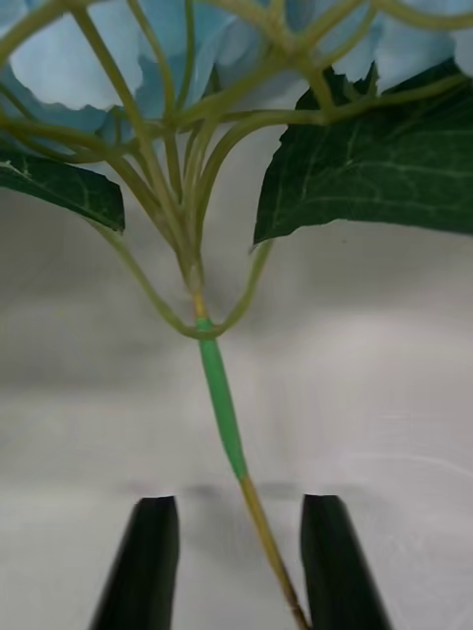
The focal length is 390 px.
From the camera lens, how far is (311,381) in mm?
110

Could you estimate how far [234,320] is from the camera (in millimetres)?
109

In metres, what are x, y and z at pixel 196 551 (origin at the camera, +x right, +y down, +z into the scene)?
(-0.011, 0.074, 0.120)

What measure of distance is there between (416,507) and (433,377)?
40 millimetres

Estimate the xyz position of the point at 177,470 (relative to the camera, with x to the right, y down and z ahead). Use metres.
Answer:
(-0.016, 0.046, 0.116)

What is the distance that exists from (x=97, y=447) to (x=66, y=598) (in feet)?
0.180

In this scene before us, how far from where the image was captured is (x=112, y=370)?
11.3 centimetres

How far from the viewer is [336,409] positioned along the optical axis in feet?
0.364

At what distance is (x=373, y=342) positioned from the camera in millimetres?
107

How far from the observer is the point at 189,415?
0.114 m

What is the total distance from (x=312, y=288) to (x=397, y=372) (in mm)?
34

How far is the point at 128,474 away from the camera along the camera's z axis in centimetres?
11.7

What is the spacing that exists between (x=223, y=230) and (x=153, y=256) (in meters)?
0.021

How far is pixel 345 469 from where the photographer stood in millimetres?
113

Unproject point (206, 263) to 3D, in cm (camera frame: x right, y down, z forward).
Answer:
(-0.7, -1.5, 10.7)

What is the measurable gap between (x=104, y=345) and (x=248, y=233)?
0.170 feet

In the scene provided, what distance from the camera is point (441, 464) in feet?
0.365

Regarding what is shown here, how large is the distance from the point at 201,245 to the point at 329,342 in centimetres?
4.4
